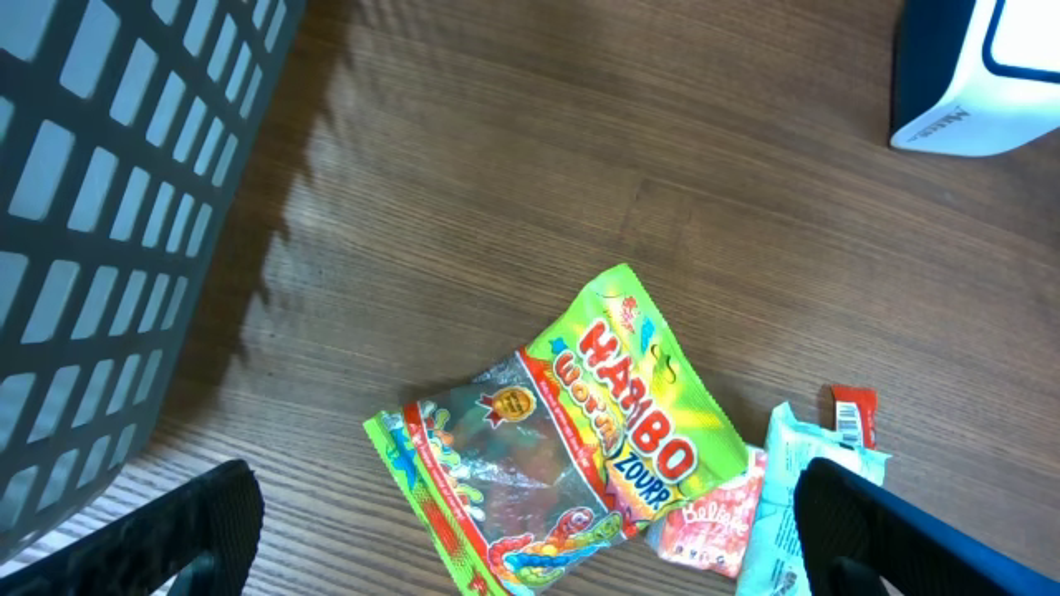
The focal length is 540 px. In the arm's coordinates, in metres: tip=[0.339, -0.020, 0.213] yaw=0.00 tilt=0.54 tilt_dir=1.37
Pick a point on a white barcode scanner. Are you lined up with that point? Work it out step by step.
White barcode scanner: pixel (978, 47)
Going straight down, the gripper lands at: (484, 387)
Gap right in the image ~ 0.272 m
Gap up in the image ~ 0.193 m
Image right, in the arm's axes = (cos(yaw), sin(yaw)) = (cos(0.00), sin(0.00)) = (1.000, 0.000)
Image up, in the arm's axes = (-sin(yaw), cos(yaw)) = (0.000, 1.000)
Move = gap right * image right + gap up * image up = 0.272 * (1.000, 0.000) + 0.193 * (0.000, 1.000) = (0.272, 0.193) m
Goal = tip + move = (0.339, -0.020) + (0.272, 0.193) = (0.611, 0.173) m
Length of the move = sqrt(0.272**2 + 0.193**2) = 0.334 m
Lined up (within 0.02 m)? 0.334 >= 0.02, so no
